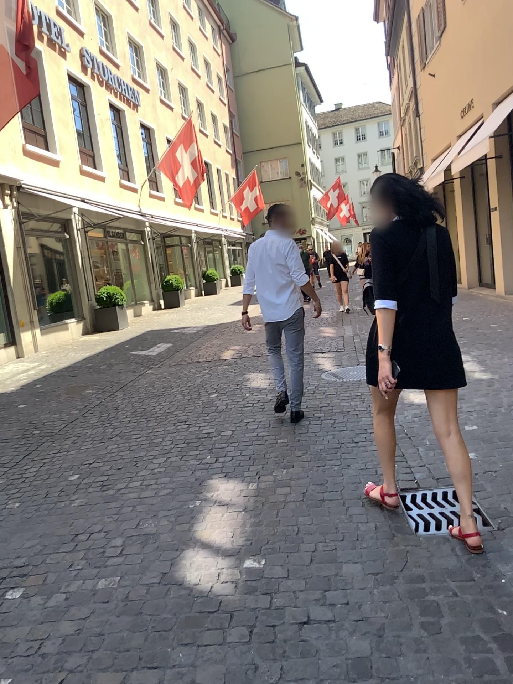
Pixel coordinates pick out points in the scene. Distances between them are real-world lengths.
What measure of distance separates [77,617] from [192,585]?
18.5 inches

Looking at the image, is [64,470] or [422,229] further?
[64,470]

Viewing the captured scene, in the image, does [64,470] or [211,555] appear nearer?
[211,555]

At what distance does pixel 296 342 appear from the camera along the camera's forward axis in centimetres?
455

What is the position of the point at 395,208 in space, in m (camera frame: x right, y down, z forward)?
(0.61, -0.58, 2.52)

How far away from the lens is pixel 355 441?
4.13 m

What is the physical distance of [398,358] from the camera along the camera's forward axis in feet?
8.37

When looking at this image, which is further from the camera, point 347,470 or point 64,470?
point 64,470

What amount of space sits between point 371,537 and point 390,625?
0.69 m

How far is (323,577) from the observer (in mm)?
2385

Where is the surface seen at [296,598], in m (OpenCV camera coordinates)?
(0.15, 1.02, 2.25)

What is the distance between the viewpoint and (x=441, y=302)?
2.57m

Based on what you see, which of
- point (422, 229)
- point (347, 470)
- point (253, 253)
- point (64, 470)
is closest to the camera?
point (422, 229)

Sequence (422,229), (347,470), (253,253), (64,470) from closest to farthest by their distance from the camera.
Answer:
(422,229), (347,470), (64,470), (253,253)

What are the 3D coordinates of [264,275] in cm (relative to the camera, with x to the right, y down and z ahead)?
(5, -51, 448)

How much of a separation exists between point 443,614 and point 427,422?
216 centimetres

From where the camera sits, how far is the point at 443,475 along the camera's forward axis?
340cm

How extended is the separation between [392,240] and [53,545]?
7.54 ft

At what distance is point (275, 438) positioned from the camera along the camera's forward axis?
4297mm

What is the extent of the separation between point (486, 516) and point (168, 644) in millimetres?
1763

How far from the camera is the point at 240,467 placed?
378 centimetres

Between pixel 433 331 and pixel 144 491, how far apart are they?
2.06 meters

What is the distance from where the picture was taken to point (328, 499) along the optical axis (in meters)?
3.17
